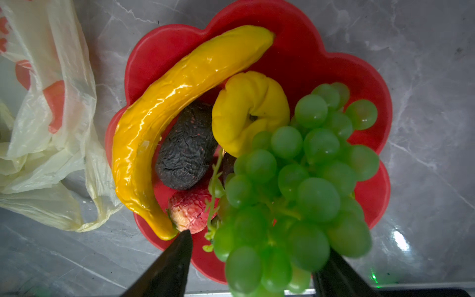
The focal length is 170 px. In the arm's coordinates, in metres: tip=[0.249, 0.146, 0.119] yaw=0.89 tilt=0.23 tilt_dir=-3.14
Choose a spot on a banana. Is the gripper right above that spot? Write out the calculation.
Banana: pixel (179, 103)
Going straight down, the gripper lands at: (246, 238)
Error right in the picture ~ -0.058 m
Error up in the picture ~ 0.067 m
Picture right, in the arm's axes = (cos(yaw), sin(yaw)) = (cos(0.89), sin(0.89)) = (0.629, 0.777)
Picture up, in the arm's axes = (-sin(yaw), cos(yaw)) = (-0.777, 0.629)
Move = error right * picture right + error up * picture up = -0.058 * (0.629, 0.777) + 0.067 * (-0.777, 0.629) = (-0.089, -0.003) m
Target = tip + move = (0.249, 0.146) + (-0.089, -0.003) = (0.160, 0.143) m
Distance to move = sqrt((-0.089)**2 + (-0.003)**2) = 0.089 m
Lined up (within 0.02 m)? 0.089 >= 0.02, so no
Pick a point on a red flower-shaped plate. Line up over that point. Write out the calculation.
Red flower-shaped plate: pixel (308, 38)
Going straight down, the gripper lands at: (246, 238)
Error right in the picture ~ 0.036 m
Error up in the picture ~ 0.109 m
Picture right, in the arm's axes = (cos(yaw), sin(yaw)) = (cos(0.89), sin(0.89)) = (0.629, 0.777)
Picture up, in the arm's axes = (-sin(yaw), cos(yaw)) = (-0.777, 0.629)
Move = error right * picture right + error up * picture up = 0.036 * (0.629, 0.777) + 0.109 * (-0.777, 0.629) = (-0.062, 0.097) m
Target = tip + move = (0.249, 0.146) + (-0.062, 0.097) = (0.187, 0.243) m
Distance to move = sqrt((-0.062)**2 + 0.097**2) = 0.115 m
Already lined up (within 0.02 m)? 0.115 >= 0.02, so no
